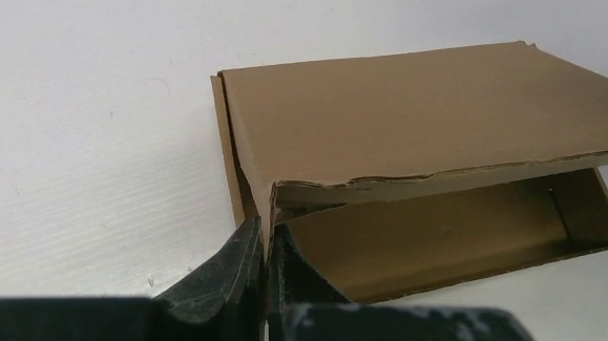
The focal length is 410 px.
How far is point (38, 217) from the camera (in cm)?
21.7
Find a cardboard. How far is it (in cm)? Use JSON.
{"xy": [432, 168], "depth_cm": 14.0}
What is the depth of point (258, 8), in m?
0.281
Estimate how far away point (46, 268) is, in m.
0.209
